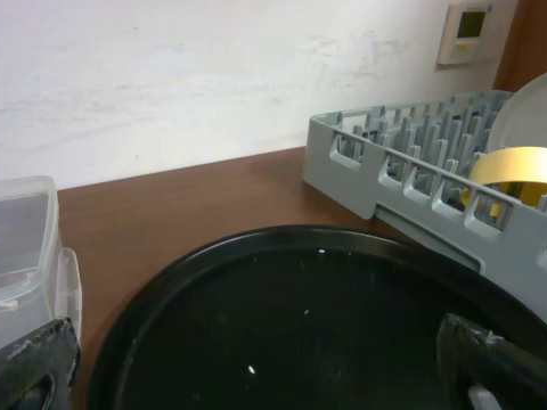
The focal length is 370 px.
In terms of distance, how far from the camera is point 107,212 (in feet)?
1.660

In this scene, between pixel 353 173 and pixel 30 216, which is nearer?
pixel 30 216

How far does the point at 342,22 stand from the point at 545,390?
735 millimetres

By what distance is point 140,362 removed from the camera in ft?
0.949

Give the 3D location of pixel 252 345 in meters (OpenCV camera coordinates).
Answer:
(-0.018, 0.118, 0.309)

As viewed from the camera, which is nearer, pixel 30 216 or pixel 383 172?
pixel 30 216

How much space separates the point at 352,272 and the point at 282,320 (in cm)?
10.3

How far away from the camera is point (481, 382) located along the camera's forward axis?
8.0 cm

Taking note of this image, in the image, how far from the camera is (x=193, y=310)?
0.341 meters

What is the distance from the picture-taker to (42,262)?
23.7 centimetres

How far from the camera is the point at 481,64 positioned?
3.075 feet

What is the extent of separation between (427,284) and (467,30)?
732mm

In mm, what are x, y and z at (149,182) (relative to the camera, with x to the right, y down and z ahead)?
(-200, -36, 591)

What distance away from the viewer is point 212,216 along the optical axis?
0.502 m

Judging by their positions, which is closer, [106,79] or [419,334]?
[419,334]

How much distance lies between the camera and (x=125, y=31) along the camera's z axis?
51.9 centimetres

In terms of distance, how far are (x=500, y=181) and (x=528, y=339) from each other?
0.160m
